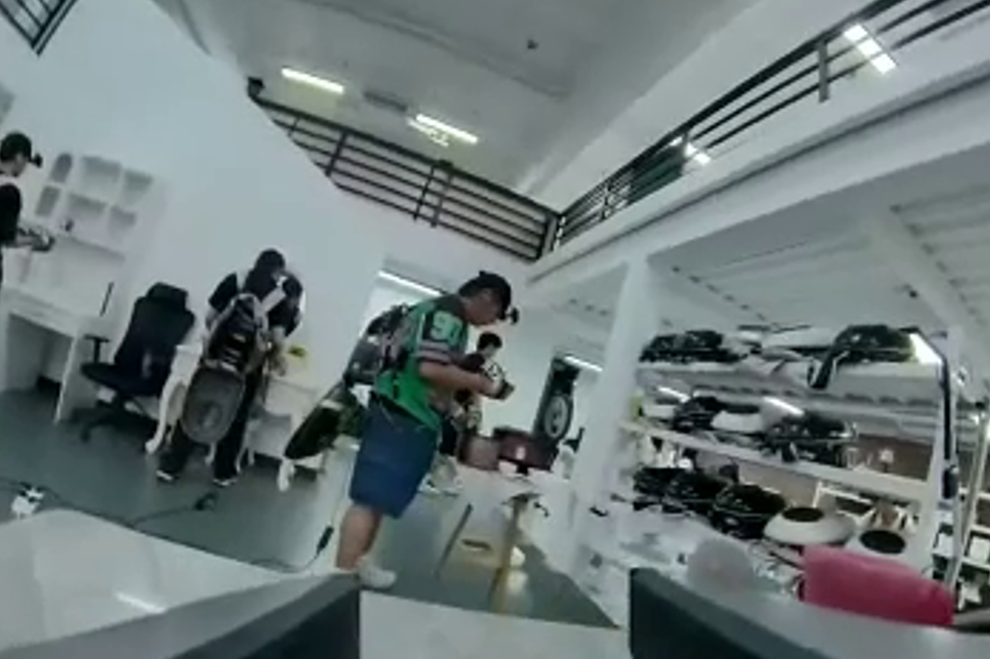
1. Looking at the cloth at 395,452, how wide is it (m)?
~0.29 m.
